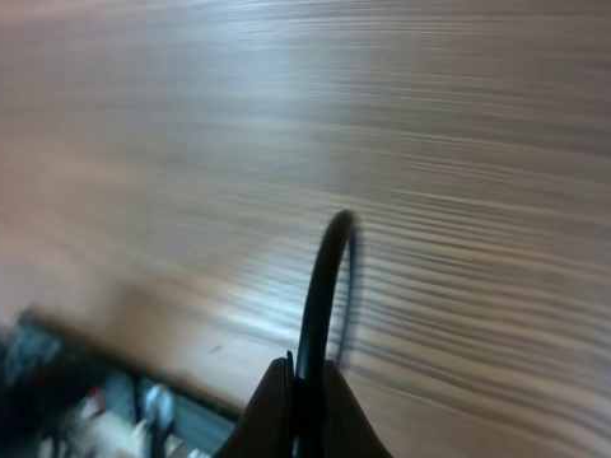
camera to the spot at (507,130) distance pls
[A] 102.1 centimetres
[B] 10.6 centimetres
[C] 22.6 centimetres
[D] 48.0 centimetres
[C] 22.6 centimetres
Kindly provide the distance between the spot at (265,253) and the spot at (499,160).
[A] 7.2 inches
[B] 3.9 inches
[A] 7.2 inches
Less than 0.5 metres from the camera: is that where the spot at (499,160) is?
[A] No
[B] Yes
[B] Yes
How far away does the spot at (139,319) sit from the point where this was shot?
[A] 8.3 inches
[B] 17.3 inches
[B] 17.3 inches
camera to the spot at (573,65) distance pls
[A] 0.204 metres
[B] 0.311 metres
[A] 0.204 metres
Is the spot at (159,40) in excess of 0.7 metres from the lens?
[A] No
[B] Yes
[A] No
